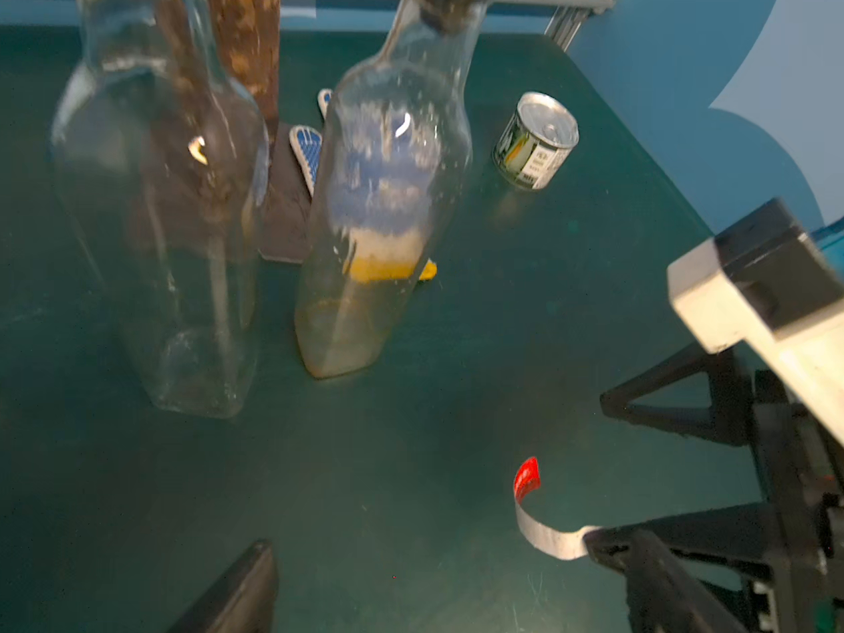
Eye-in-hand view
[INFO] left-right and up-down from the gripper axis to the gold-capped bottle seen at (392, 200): 1.0 in left and 1.3 in up
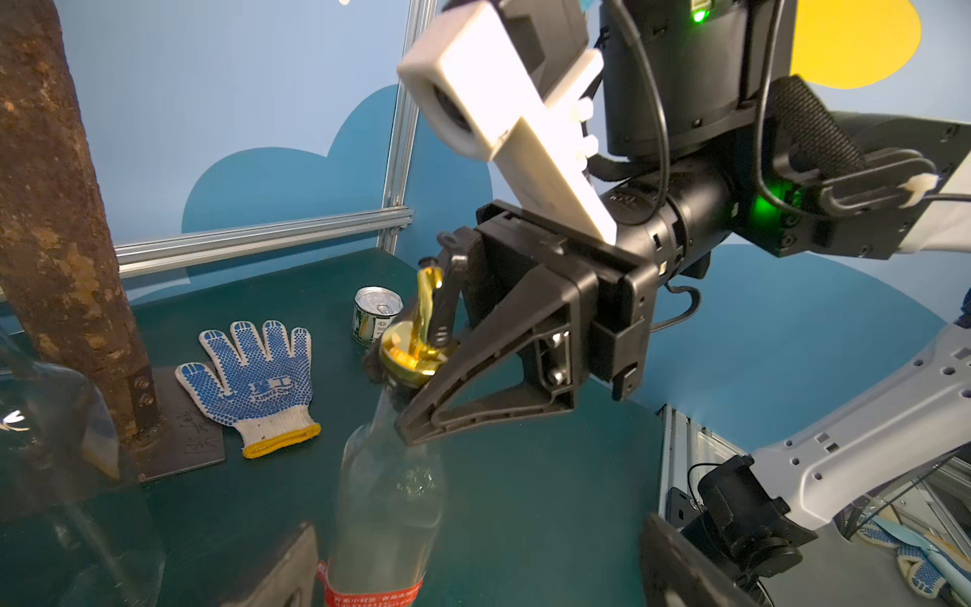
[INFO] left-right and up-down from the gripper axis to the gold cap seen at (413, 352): 1.0 in left and 0.9 in up
